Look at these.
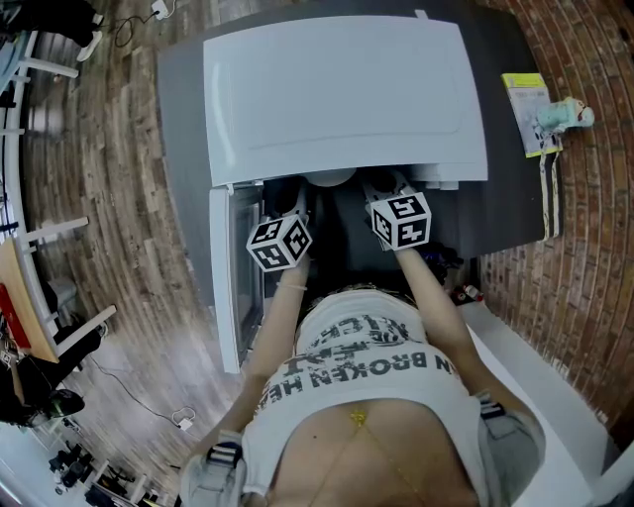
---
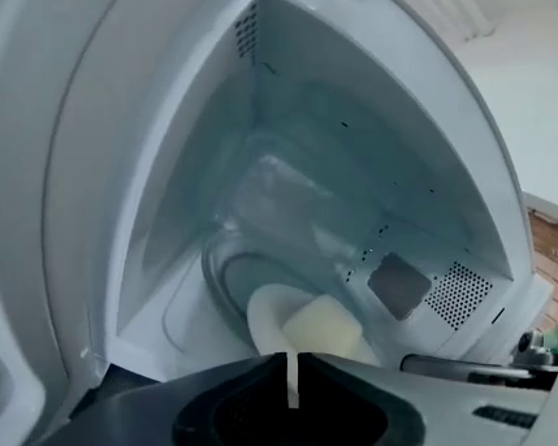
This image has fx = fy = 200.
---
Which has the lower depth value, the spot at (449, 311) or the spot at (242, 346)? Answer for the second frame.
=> The spot at (242, 346).
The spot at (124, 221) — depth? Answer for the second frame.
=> 2.6 inches.
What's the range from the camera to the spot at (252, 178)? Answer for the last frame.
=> 13.1 inches.
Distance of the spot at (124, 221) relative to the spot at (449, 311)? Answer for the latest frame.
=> 11.3 inches.
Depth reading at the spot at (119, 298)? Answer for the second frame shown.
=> 3.1 inches.
